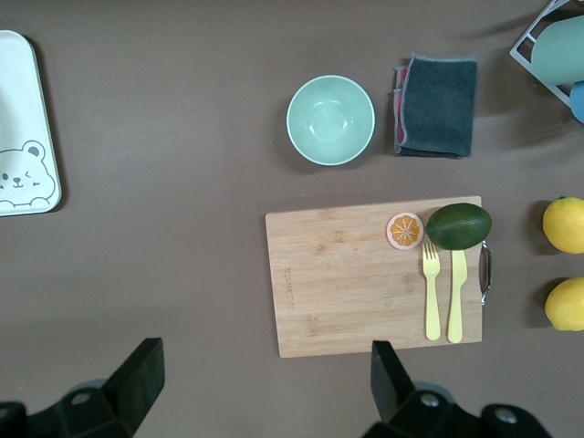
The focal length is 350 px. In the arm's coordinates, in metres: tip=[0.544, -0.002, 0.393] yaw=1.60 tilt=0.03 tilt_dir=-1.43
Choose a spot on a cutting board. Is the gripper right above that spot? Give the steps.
Cutting board: at (352, 288)
Going straight down, the gripper lands at: (291, 229)
Offset right in the picture: about 0.094 m
Offset up in the picture: about -0.096 m
Picture right, in the arm's axes = (cos(yaw), sin(yaw)) = (cos(1.60), sin(1.60)) = (-0.029, 1.000)
Picture up, in the arm's axes = (-sin(yaw), cos(yaw)) = (-1.000, -0.029)
Move = offset right * picture right + offset up * picture up = 0.094 * (-0.029, 1.000) + (-0.096) * (-1.000, -0.029) = (0.093, 0.097) m
Goal = tip + move = (0.544, -0.002) + (0.093, 0.097) = (0.637, 0.095) m
Distance to move = sqrt(0.093^2 + 0.097^2) = 0.134 m
Lined up (within 0.02 m)? 0.134 >= 0.02, so no
